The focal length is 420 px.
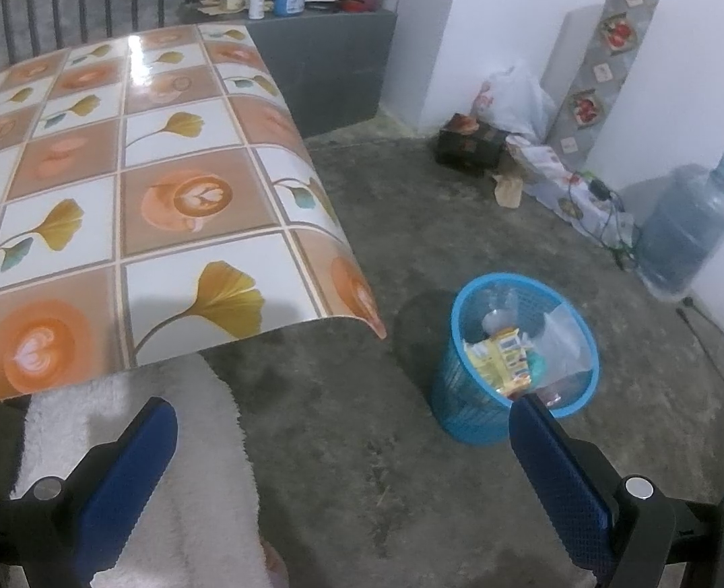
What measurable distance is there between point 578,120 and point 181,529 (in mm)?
1455

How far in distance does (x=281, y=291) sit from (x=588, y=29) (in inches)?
64.16

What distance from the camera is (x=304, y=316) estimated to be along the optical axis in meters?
0.20

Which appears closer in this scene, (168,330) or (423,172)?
(168,330)

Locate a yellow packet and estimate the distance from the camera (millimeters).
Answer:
(506, 354), 584 millimeters

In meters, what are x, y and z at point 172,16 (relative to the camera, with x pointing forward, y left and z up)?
(1.741, 1.024, 1.524)

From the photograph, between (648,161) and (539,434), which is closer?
(539,434)

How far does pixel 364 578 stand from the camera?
52.0cm

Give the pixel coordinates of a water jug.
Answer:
[684,229]

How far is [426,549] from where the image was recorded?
56.2 centimetres

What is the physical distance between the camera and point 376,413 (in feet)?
2.31

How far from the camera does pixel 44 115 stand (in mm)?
302

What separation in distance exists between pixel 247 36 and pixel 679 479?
121.2 centimetres

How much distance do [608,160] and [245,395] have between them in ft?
4.54

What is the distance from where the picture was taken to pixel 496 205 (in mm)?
1155

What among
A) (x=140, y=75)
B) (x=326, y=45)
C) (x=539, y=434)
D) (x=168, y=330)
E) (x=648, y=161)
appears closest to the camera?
(x=539, y=434)

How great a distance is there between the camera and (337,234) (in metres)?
0.27

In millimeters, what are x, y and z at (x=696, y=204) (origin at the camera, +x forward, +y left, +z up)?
(879, -953, 249)

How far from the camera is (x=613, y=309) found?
977 mm
